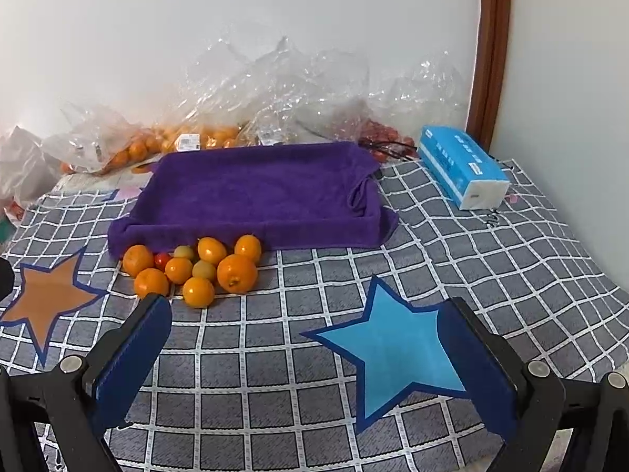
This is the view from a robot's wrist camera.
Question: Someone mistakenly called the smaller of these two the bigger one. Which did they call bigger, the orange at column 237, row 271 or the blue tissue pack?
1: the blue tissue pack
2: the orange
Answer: 2

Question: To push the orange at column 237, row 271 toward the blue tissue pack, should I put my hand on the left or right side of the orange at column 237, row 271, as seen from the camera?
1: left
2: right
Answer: 1

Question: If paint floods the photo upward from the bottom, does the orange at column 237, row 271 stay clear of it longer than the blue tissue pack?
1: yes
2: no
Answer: 2

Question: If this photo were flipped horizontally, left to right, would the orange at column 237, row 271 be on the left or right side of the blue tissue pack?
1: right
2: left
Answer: 1

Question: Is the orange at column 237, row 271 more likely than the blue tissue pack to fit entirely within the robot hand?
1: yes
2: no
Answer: 1

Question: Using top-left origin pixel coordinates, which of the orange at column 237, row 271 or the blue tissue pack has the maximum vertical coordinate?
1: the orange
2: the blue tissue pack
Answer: 1

